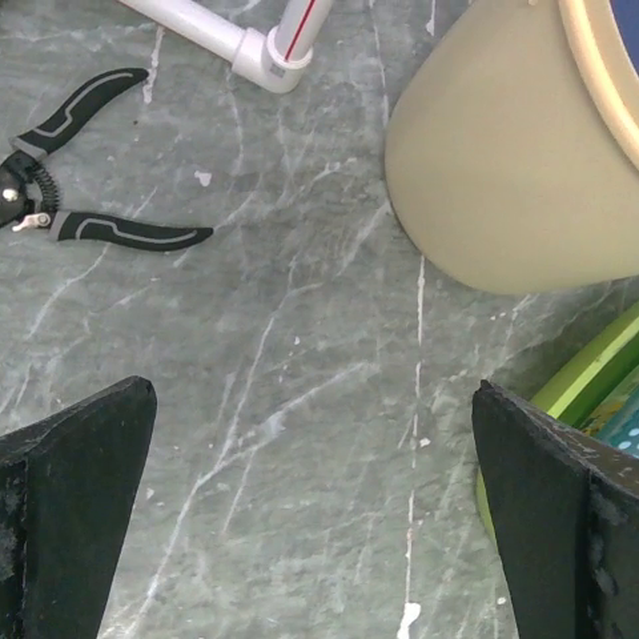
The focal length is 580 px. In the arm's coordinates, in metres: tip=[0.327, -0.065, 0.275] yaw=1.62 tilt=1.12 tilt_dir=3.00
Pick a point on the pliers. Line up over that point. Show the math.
Pliers: pixel (23, 212)
Spot straight below the gripper: (184, 417)
Offset right in the image ≈ -0.110 m
Offset up in the image ≈ 0.127 m
Image right, in the arm's axes = (cos(yaw), sin(yaw)) = (cos(1.62), sin(1.62)) = (-0.049, 0.999)
Image up, in the arm's axes = (-sin(yaw), cos(yaw)) = (-0.999, -0.049)
Move = offset right * image right + offset up * image up = -0.110 * (-0.049, 0.999) + 0.127 * (-0.999, -0.049) = (-0.121, -0.116) m
Goal = tip + move = (0.327, -0.065) + (-0.121, -0.116) = (0.206, -0.181) m
Length of the move = sqrt((-0.121)^2 + (-0.116)^2) = 0.168 m
Lined up already (within 0.02 m)? 0.168 >= 0.02, so no
